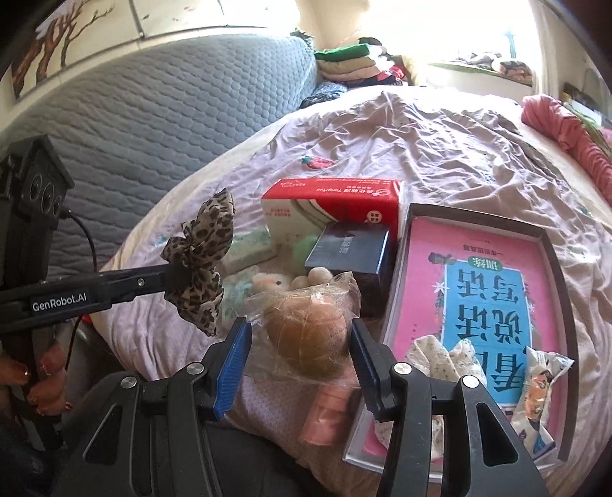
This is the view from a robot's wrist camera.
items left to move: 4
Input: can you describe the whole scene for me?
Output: a gripper with blue-padded jaws is at a bed with a wrinkled, pale sheet, around a clear bag with something brown and round in it. boxes, a pink tray-like item with chinese writing and other small things lie nearby. folded clothes are stacked at the back, near a bright window.
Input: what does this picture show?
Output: a gripper reaching for a brown item in a clear plastic bag among assorted things on a bed.
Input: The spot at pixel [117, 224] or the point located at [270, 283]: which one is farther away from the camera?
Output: The spot at pixel [117, 224] is farther.
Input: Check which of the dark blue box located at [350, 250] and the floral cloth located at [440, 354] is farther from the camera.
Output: The dark blue box sits farther back.
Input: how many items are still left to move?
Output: there are 4 items left to move.
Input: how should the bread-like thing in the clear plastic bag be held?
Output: grip it gently from both sides so it doesn't get squashed.
